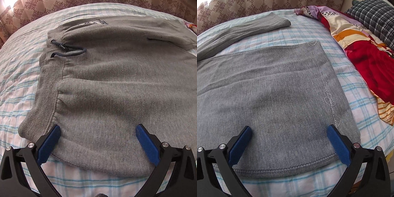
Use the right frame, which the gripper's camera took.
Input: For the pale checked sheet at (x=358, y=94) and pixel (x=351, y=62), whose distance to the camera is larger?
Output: pixel (x=351, y=62)
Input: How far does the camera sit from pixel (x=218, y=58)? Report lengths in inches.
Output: 6.7
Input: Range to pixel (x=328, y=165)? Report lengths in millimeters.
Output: 86
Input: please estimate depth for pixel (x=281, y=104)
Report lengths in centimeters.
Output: 12.6
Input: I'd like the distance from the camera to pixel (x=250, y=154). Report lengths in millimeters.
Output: 87
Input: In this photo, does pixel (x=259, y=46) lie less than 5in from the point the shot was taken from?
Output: no
